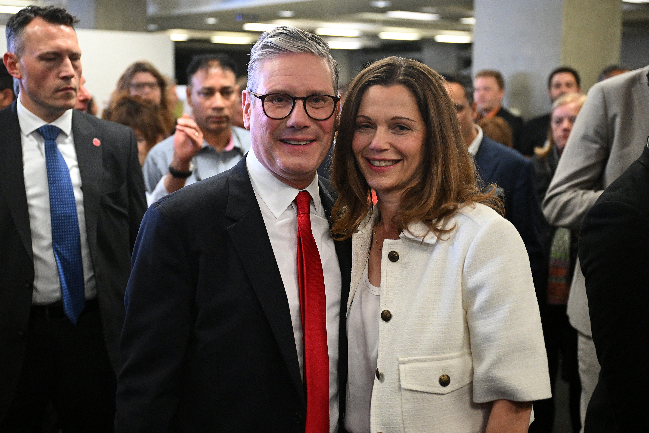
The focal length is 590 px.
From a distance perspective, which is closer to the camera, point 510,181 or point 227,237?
point 227,237

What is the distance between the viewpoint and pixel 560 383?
4051 mm

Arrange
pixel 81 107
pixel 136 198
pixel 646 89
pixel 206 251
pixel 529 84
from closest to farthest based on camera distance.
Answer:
pixel 206 251 → pixel 646 89 → pixel 136 198 → pixel 81 107 → pixel 529 84

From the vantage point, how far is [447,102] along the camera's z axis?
61.9 inches

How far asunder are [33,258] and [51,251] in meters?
0.07

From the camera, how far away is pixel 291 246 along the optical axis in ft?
5.11

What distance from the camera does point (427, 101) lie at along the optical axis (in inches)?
61.0

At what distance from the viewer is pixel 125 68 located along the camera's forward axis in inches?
309

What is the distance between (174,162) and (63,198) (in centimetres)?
59

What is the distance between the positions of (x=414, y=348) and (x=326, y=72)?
0.74m

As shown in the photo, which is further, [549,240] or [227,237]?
[549,240]

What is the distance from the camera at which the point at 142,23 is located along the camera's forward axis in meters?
9.91

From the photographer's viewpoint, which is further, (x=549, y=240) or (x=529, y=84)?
(x=529, y=84)

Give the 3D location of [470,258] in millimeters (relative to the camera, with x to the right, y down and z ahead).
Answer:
(346, 99, 1398)

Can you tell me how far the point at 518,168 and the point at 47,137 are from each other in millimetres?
2089

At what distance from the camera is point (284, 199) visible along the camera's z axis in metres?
1.57

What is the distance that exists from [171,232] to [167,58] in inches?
298

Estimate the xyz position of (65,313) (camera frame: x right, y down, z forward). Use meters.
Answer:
(-0.98, 0.37, 2.23)

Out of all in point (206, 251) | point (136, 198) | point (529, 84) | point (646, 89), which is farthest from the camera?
point (529, 84)

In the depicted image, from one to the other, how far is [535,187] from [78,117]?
2.11 meters

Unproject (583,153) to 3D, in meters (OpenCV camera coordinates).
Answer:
(0.99, -0.24, 2.24)

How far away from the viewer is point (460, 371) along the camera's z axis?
142 cm

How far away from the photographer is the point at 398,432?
1409 mm
